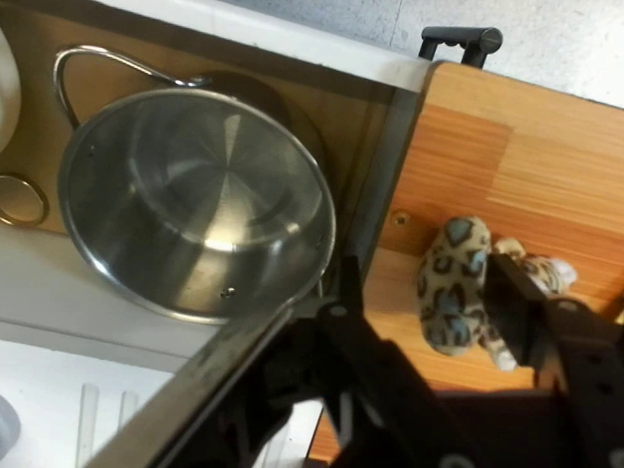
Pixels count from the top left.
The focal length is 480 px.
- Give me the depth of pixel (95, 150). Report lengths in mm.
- 235 mm, roughly.
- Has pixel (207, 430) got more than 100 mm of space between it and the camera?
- nope
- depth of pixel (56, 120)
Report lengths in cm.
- 27.6 cm from the camera.
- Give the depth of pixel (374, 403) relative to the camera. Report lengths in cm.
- It's roughly 8.1 cm from the lens.
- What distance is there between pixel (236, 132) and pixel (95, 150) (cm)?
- Roughly 6.9 cm.
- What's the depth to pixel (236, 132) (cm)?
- Depth: 26.2 cm.
